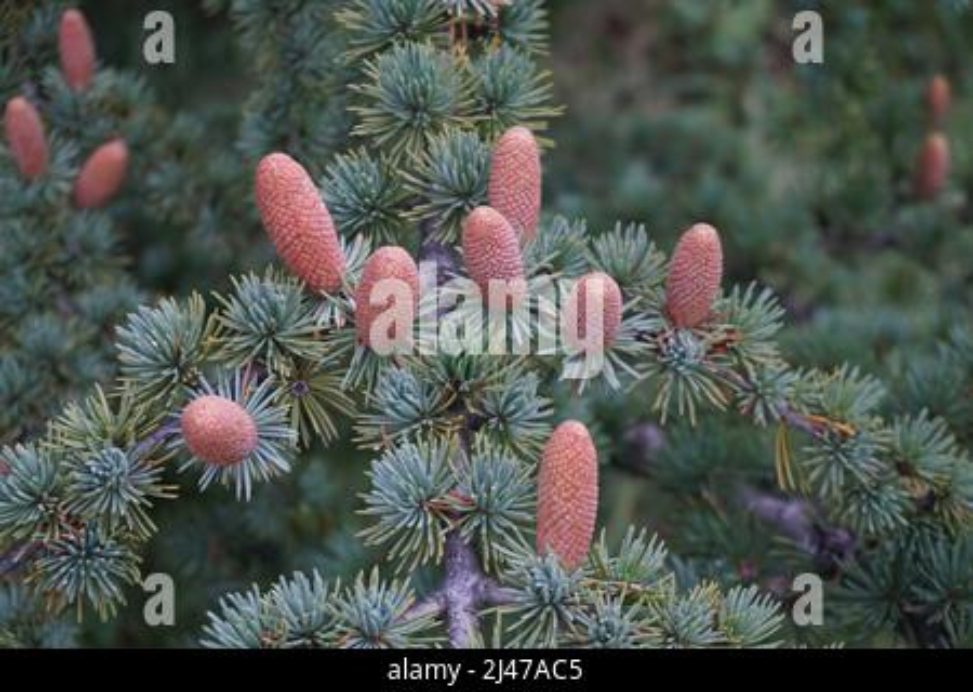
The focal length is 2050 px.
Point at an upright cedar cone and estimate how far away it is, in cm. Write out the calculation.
Position in the image: (567, 494)
Edge pixels: (565, 565), (571, 420)
Size in the image = √((571 - 565)² + (565 - 420)²) = 145 px
Physical size ≈ 4.7 cm
Distance = focal length × physical size / size in the image = 2050 × 4.7 / 145 = 66.4 cm
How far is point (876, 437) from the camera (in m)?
0.768
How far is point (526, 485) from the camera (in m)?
0.685
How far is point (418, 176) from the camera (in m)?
0.760
